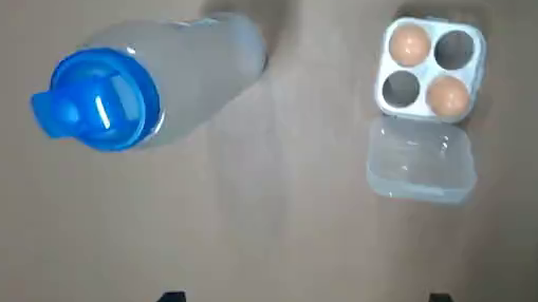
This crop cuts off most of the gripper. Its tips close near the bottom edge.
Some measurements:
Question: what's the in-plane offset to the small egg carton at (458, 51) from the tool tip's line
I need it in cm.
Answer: right: 13.4 centimetres; up: 13.6 centimetres

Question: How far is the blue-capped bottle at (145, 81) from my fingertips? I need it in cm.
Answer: around 17.0 centimetres

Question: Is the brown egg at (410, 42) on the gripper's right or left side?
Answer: right

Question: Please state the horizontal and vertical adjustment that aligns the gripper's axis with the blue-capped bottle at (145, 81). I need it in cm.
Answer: left: 10.5 centimetres; up: 9.0 centimetres

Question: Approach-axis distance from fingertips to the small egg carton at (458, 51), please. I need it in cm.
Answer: around 28.9 centimetres

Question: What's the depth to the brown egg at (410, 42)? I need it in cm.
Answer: around 40.7 centimetres

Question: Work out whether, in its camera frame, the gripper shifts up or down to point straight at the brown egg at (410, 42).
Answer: up

